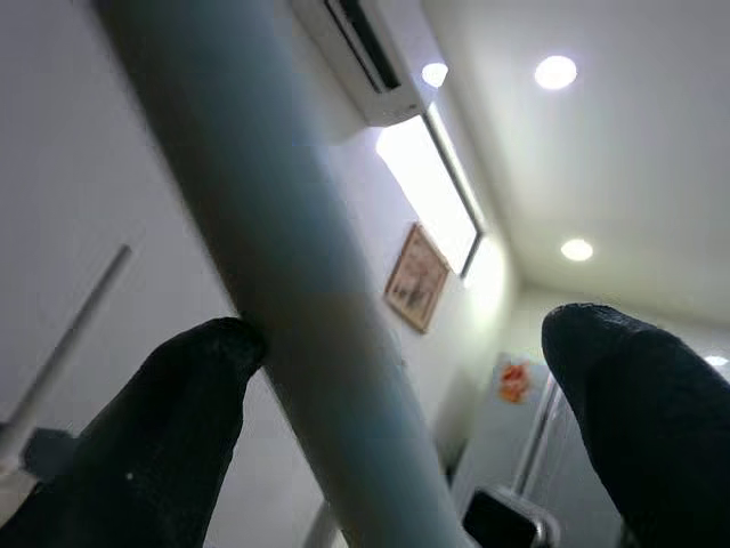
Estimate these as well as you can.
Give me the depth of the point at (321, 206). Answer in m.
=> 0.089m.
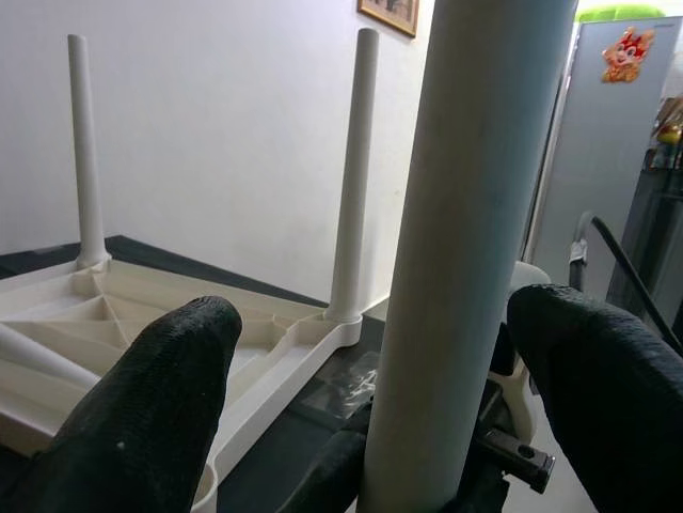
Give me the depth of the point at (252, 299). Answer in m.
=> 0.564m.
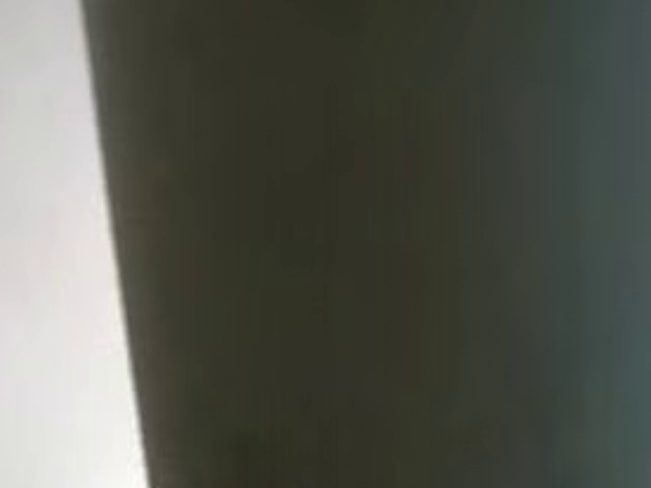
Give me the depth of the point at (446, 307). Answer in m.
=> 0.050m.
